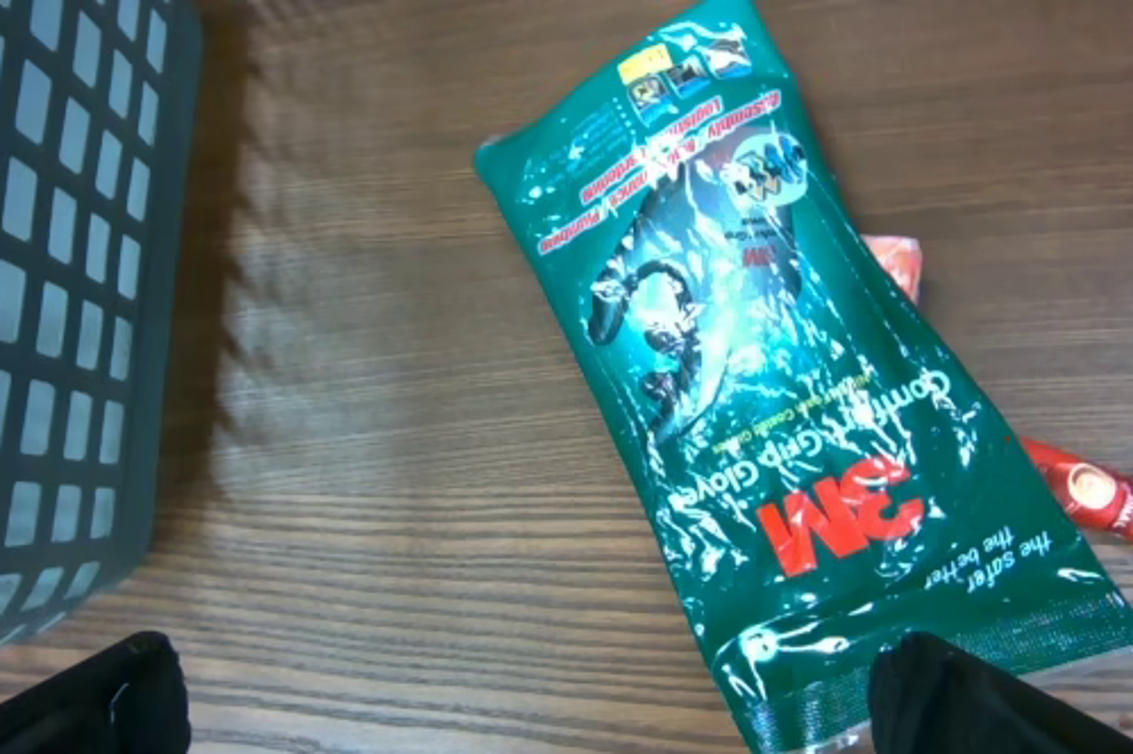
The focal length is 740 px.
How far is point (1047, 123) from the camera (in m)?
0.326
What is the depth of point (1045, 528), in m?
0.248
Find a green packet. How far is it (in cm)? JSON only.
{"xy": [859, 521], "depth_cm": 27.2}
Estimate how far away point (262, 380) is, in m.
0.359
